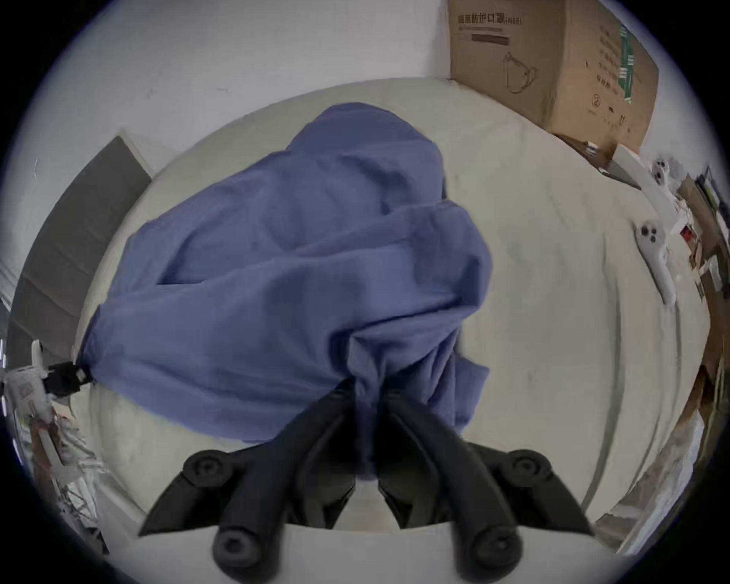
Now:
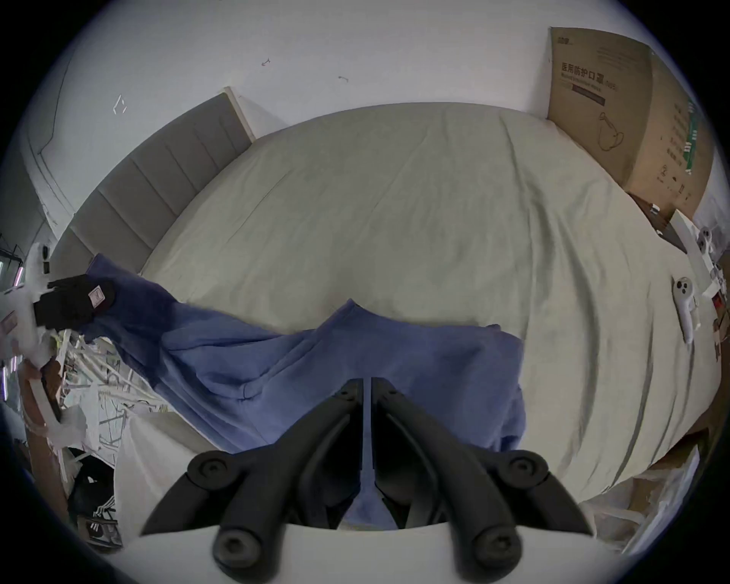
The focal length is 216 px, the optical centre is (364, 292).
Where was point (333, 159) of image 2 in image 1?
[187, 189]
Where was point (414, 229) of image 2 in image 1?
[216, 264]
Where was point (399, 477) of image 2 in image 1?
on the gripper
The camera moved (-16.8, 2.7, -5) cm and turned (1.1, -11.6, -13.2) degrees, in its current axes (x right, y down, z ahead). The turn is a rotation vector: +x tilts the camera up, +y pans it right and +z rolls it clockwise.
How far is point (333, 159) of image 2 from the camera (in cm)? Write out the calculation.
Same point in image 1: (187, 189)
Lens distortion: too large to triangulate
Estimated depth ≈ 43.4 cm
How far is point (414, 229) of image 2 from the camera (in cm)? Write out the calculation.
Same point in image 1: (216, 264)
Lens distortion: too large to triangulate
Estimated depth ≈ 26.7 cm
